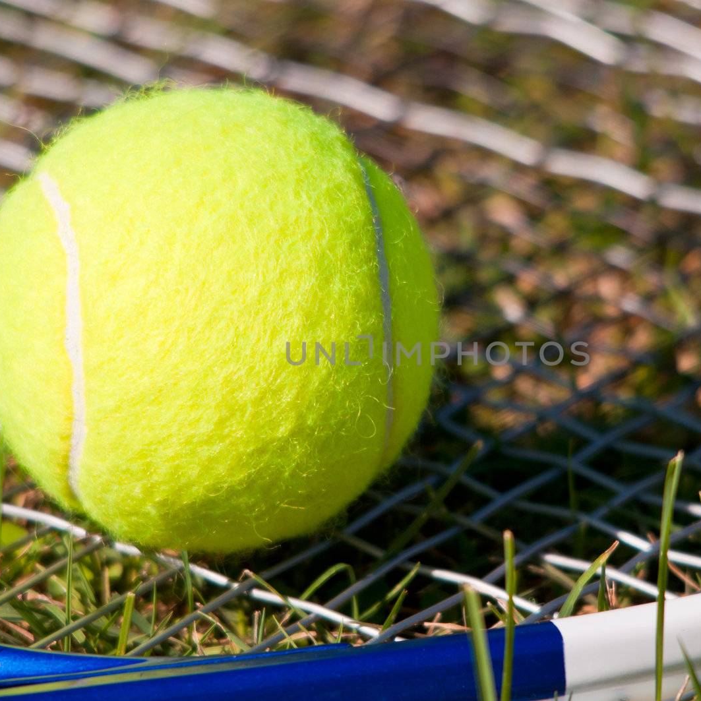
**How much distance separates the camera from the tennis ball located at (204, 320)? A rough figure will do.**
23 cm

